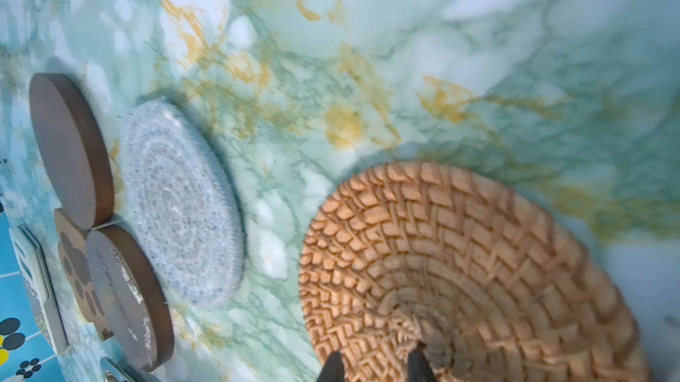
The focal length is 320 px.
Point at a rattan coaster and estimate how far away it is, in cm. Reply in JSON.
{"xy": [461, 278], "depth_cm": 8.8}
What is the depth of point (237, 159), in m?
0.14
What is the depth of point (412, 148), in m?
0.09
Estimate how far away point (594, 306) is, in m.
0.07
